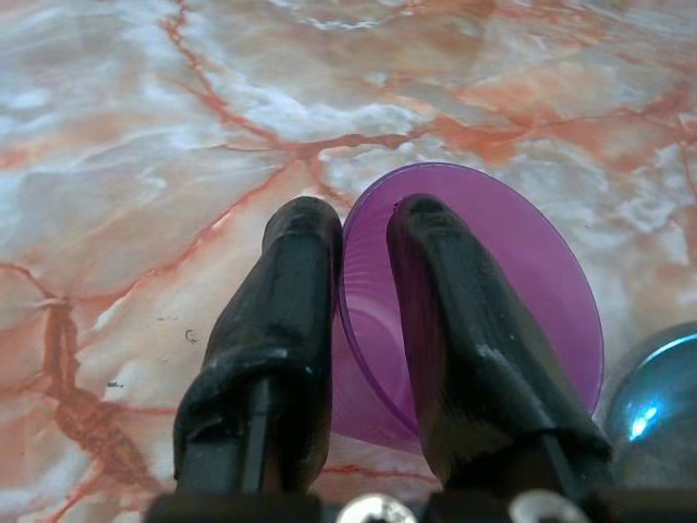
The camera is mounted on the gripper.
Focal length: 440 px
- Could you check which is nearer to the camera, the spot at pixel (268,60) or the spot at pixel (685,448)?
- Between the spot at pixel (268,60) and the spot at pixel (685,448), the one that comes first in depth is the spot at pixel (685,448).
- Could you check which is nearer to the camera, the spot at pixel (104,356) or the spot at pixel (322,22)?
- Between the spot at pixel (104,356) and the spot at pixel (322,22), the one that comes first in depth is the spot at pixel (104,356).
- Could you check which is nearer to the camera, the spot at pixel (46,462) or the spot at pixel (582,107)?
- Between the spot at pixel (46,462) and the spot at pixel (582,107), the one that comes first in depth is the spot at pixel (46,462).
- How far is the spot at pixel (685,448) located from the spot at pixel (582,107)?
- The straight-line distance between the spot at pixel (685,448) and the spot at pixel (582,107) is 11.1 inches.
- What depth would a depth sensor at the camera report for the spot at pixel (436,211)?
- The camera is separated from the spot at pixel (436,211) by 3.5 inches.
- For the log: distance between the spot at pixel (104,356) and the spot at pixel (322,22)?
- The direct distance between the spot at pixel (104,356) and the spot at pixel (322,22) works out to 13.7 inches.
